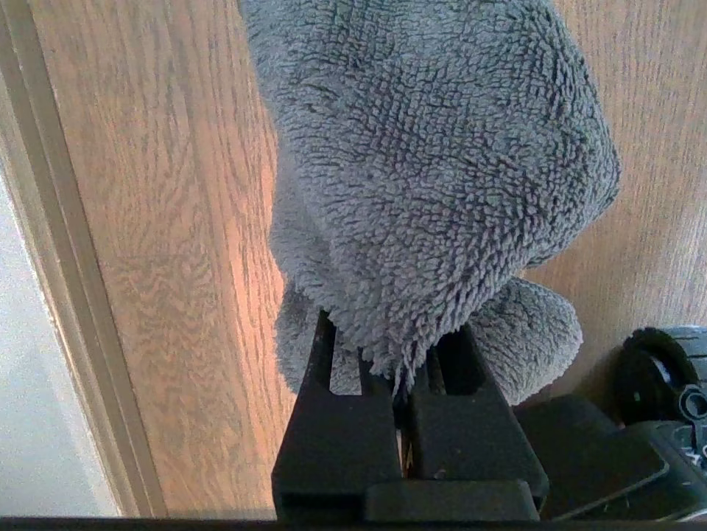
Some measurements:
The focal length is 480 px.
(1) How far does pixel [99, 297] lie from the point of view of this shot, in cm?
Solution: Roughly 51.7 cm from the viewpoint.
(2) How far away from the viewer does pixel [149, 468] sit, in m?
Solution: Pixel [149, 468] sits about 0.621 m away.
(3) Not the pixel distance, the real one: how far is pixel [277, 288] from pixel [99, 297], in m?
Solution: Around 0.195 m.
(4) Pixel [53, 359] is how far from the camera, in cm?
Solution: Close to 45.7 cm.
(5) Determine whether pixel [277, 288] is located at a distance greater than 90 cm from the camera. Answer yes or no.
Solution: no
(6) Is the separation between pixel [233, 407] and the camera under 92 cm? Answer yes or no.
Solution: yes
